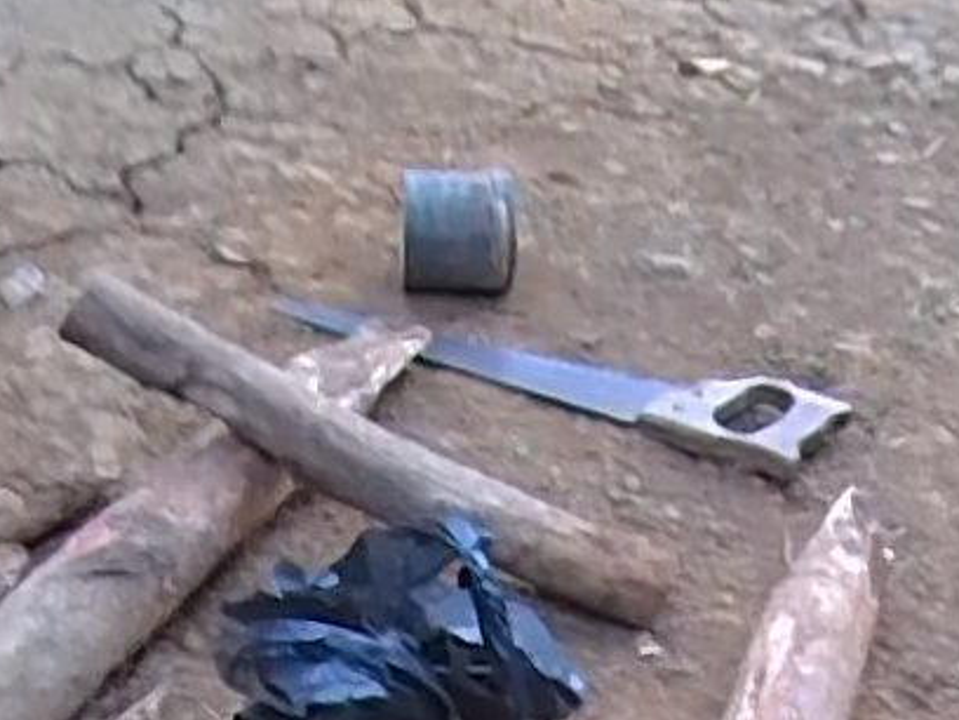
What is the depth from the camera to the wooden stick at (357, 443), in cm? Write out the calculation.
Opposite edges: (69, 312), (663, 607)
Real size parallel to the image plane: about 39.0 cm
Size in pixels = sqrt((663 - 69)^2 + (607 - 312)^2) = 663 px
Focal length: about 1310 px
Depth = focal length * real size / size in pixels = 1310 * 39.0 / 663 = 77.1 cm
